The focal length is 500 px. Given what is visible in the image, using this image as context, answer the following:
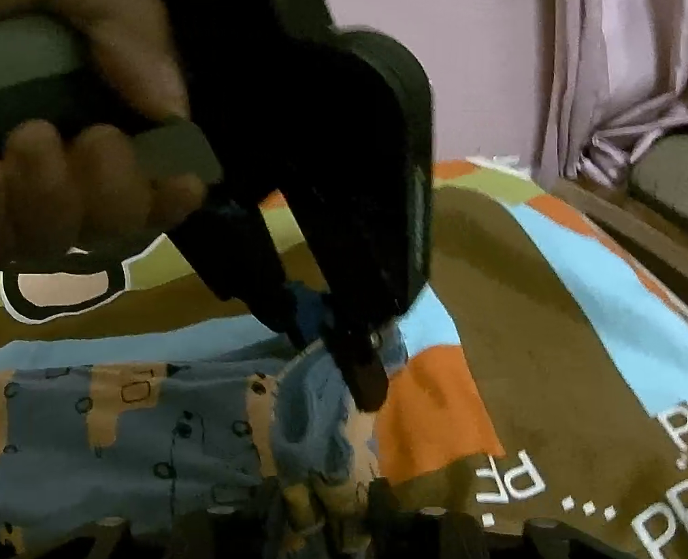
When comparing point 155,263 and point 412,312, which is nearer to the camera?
point 412,312

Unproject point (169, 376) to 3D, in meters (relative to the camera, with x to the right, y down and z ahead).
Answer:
(-0.087, 0.047, 0.245)

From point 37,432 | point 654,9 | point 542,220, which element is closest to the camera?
point 37,432

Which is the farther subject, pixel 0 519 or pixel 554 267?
pixel 554 267

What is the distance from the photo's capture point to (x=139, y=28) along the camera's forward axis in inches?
3.86

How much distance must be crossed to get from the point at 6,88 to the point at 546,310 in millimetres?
261

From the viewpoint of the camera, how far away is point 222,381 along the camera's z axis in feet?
0.787

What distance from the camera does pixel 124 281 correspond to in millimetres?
353

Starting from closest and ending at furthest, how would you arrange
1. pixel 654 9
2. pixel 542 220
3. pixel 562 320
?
pixel 562 320, pixel 542 220, pixel 654 9

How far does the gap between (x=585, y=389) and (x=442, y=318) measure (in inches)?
3.40

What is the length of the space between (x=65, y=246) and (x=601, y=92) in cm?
47.7

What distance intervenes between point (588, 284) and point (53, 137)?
25.9cm

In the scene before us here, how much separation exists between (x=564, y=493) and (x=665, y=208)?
1.036 feet

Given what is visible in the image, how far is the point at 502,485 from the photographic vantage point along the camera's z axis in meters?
0.188

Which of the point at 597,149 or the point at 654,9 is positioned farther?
the point at 597,149

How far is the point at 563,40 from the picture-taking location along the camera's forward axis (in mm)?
420

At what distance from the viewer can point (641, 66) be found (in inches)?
15.84

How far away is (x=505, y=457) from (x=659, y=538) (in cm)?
7.5

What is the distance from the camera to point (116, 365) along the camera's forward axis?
0.839 feet

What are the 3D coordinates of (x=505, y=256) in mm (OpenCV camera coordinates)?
(94, -15, 292)

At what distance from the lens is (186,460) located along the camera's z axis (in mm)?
203

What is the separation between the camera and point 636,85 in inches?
16.36

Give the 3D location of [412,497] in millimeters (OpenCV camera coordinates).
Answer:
(28, 85, 189)
